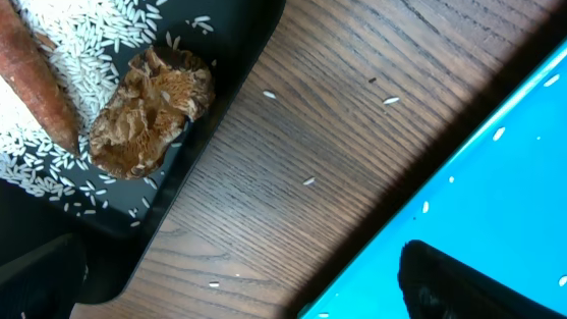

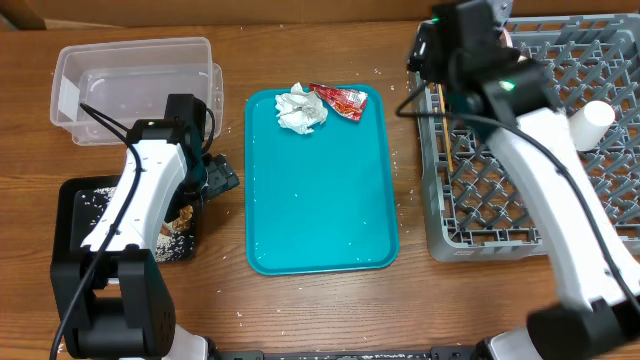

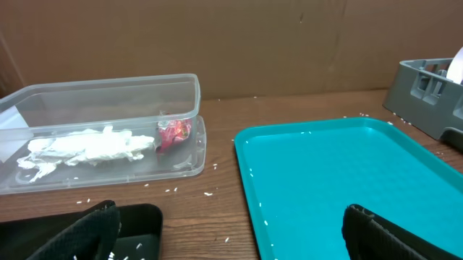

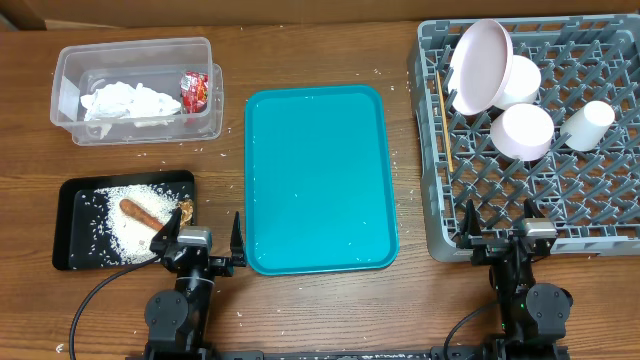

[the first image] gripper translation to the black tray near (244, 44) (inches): 0.1 right, 1.7 up, 3.1 forward
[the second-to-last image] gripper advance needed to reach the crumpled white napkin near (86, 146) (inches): 8.7
